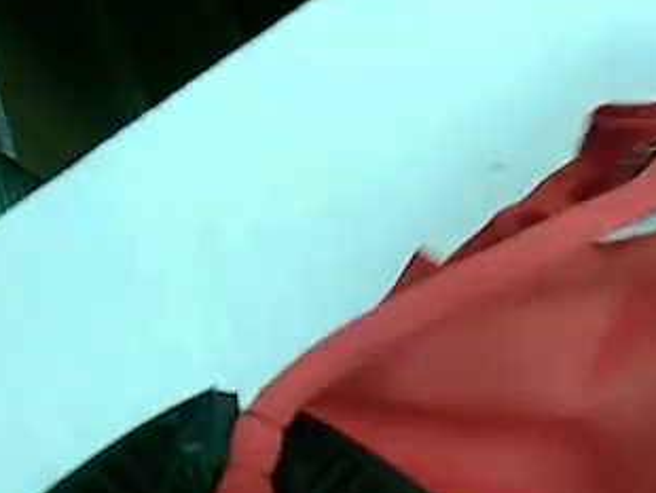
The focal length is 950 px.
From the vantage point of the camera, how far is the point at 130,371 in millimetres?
472

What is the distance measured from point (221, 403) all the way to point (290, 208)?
0.341 m

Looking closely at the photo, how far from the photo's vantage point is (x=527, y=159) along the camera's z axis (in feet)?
1.392

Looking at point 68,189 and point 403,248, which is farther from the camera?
point 68,189

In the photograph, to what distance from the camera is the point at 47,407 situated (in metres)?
0.486

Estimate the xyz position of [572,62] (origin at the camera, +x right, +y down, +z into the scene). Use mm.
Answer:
(109, -82, 434)

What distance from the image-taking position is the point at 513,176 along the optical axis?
0.424 meters

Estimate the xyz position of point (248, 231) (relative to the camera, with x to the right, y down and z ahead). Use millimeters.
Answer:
(-40, -7, 474)

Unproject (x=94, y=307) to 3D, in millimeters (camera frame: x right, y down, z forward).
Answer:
(-123, 32, 499)

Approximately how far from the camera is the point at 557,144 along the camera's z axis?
0.421 m

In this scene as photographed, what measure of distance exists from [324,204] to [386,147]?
40mm

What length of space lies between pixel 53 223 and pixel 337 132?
0.580 feet

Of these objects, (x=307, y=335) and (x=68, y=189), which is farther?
(x=68, y=189)

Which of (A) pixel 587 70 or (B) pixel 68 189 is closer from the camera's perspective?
(A) pixel 587 70

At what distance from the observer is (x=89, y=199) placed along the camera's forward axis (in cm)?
53.3

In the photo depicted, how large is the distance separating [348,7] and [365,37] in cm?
2.4

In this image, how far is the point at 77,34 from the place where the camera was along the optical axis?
2.092m

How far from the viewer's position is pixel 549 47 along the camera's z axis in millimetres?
443

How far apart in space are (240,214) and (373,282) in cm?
8.8

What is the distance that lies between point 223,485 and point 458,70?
0.364m

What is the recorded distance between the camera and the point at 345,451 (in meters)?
0.121
